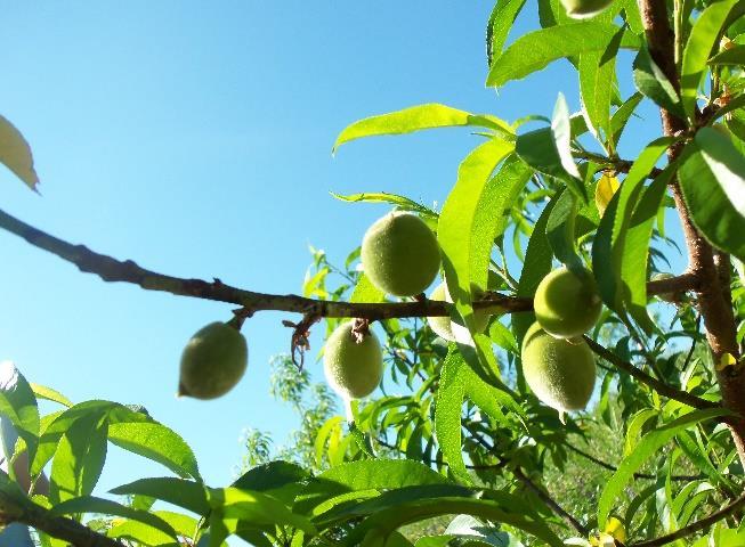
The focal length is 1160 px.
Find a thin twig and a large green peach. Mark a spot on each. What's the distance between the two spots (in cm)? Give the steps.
Thin twig: pixel (649, 378), depth ≈ 55.0 cm
Large green peach: pixel (558, 369), depth ≈ 51.2 cm
Difference across the image ≈ 5.0 cm
Depth difference = 55.0 - 51.2 = 3.8 cm
Straight-line distance = √(difference across the image² + depth difference²) = √(5.0² + 3.8²) = 6.3 cm
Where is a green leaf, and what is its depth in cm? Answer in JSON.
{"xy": [471, 223], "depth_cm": 49.5}
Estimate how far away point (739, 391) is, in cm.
54.9
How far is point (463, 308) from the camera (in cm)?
47.6
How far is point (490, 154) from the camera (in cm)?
49.9
